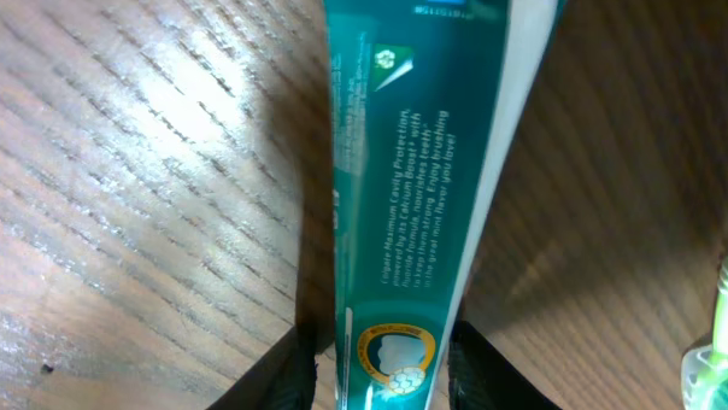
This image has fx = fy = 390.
Q: Looking at this photo, what's the depth of the spot at 31,242? A rough figure will do.
A: About 80 mm.
Q: Give me the direct distance from the spot at 282,126 to the spot at 160,83. A rough figure will do.
A: About 20 mm.
Q: Give me the range from the camera to the spot at 536,259. A rough figure will do.
A: About 85 mm.
Q: Which one is farther, camera-wise: the spot at 382,279 or the spot at 643,331?
A: The spot at 643,331.
Q: How far into the scene is the spot at 160,83, counting from the camera? A rough figure will do.
A: About 64 mm.
Q: what depth is the spot at 282,126 at
A rough figure will do.
A: About 68 mm.
Q: Estimate, in the real 3D scene, the distance from the spot at 643,331 to the spot at 382,279. A rough figure will do.
A: About 77 mm.
Q: Between the spot at 31,242 and the spot at 64,232, how far is it? A rough figure will do.
A: About 8 mm.
